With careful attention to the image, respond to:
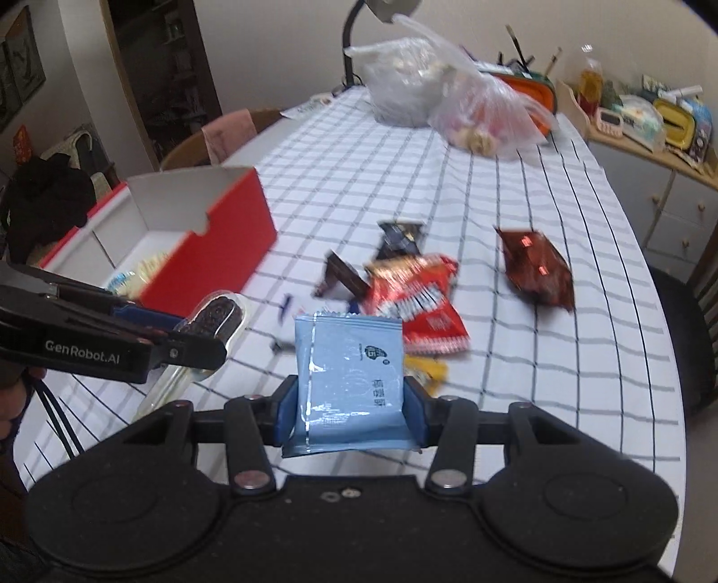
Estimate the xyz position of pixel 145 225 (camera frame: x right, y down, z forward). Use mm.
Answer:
(-360, -137, 490)

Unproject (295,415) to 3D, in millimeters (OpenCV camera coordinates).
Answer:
(-22, 42, 122)

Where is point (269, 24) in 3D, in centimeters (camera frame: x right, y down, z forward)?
(-28.8, -97.1, 82.8)

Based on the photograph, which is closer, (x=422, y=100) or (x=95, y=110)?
(x=422, y=100)

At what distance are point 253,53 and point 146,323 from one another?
1.212 meters

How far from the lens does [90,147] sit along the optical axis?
4.408 ft

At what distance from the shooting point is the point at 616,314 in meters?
0.284

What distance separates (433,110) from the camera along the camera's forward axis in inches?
24.07

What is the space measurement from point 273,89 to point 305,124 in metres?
0.528

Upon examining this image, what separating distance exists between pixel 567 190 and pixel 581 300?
26.0cm

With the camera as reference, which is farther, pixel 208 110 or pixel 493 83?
pixel 208 110

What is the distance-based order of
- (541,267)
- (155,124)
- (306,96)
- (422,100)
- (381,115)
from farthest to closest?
(155,124), (306,96), (381,115), (422,100), (541,267)

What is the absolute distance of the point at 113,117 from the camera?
4.644 ft

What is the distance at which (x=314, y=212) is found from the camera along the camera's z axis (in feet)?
1.516

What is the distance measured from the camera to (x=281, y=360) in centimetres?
30.6

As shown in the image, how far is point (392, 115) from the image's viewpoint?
0.654 meters

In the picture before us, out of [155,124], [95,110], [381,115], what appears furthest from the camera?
[155,124]

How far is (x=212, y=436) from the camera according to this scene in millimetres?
87

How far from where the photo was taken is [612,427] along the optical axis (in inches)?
8.30

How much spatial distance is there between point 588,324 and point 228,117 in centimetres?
96.5

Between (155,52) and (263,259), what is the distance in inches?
136.25

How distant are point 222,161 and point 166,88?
2956 mm

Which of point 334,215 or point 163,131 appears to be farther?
point 163,131
